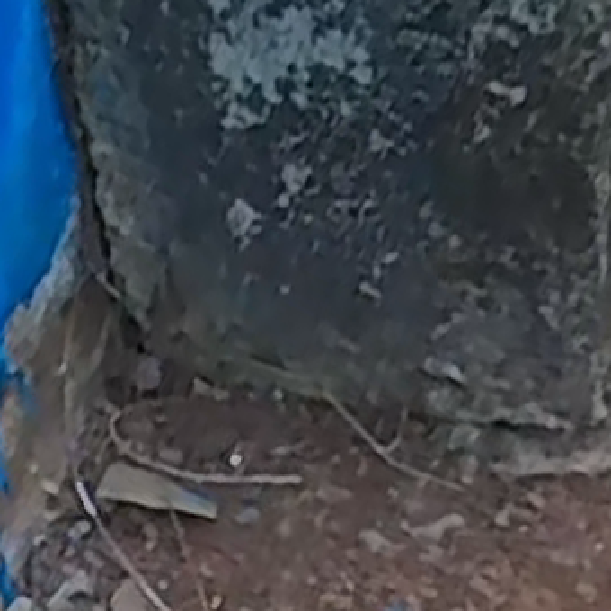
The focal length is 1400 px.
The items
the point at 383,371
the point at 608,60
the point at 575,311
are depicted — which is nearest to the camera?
the point at 608,60

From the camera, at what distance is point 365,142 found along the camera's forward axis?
691 mm

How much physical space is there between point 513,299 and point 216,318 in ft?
0.58

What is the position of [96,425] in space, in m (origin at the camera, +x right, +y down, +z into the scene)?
(-0.119, 0.068, 0.805)

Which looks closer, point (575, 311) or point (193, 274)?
point (575, 311)

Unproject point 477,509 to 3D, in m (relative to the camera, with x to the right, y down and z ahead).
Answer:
(0.090, 0.107, 0.738)

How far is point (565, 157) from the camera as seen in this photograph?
25.88 inches

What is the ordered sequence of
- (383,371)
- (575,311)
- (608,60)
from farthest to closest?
(383,371), (575,311), (608,60)

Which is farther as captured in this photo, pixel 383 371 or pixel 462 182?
pixel 383 371

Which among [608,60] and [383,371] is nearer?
[608,60]

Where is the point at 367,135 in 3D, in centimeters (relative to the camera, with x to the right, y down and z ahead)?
(3.0, -8.4, 68.7)

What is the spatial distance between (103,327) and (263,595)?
190 millimetres

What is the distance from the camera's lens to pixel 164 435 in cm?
78.1

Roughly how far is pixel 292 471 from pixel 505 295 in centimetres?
15.3

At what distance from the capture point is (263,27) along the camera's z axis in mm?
672

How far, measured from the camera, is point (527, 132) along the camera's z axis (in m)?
0.65

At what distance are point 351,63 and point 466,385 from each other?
0.629 ft

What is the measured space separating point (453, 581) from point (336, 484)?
0.09 m

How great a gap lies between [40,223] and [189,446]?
5.81 inches

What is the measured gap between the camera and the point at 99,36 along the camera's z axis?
0.71m

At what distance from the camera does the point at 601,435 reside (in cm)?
76.0

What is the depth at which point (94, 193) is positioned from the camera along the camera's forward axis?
2.543 ft

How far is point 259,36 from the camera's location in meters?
0.68
